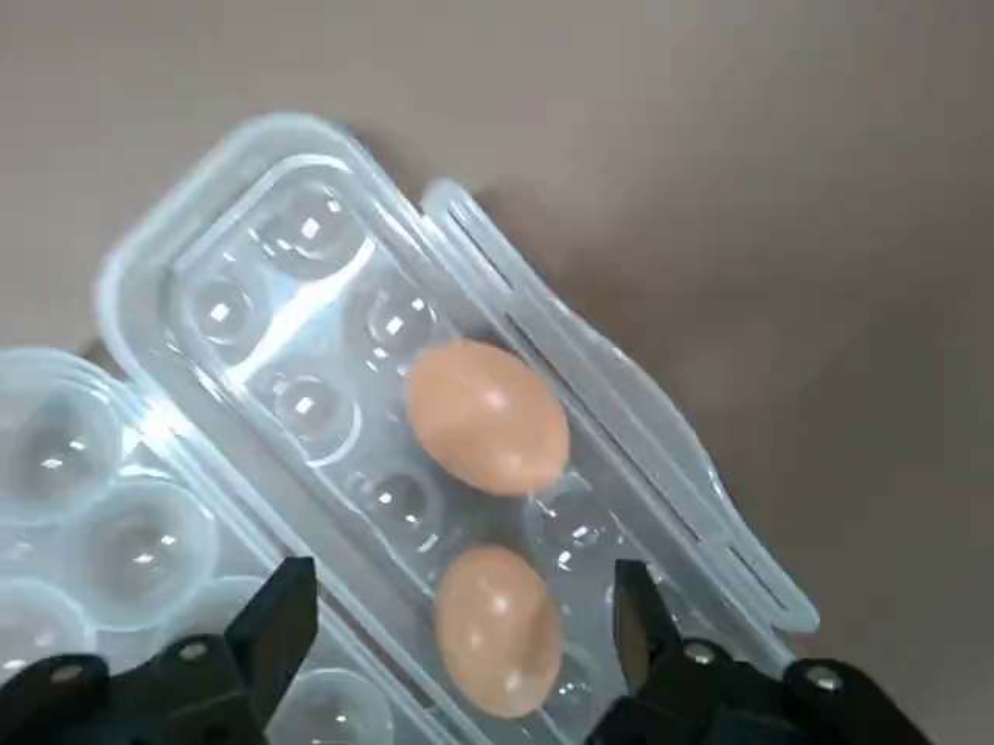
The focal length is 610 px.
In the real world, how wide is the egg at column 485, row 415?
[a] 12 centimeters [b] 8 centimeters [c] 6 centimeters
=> [c]
